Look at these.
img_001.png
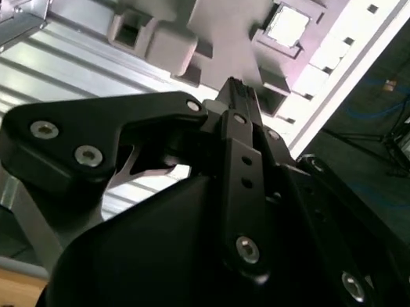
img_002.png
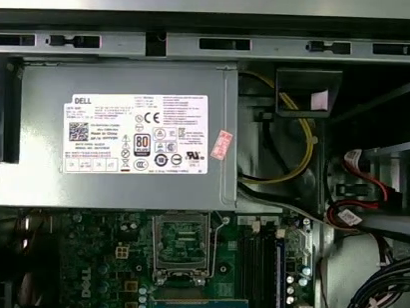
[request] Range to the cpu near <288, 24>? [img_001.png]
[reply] 13 inches
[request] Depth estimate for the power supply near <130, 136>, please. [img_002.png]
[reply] 8 inches
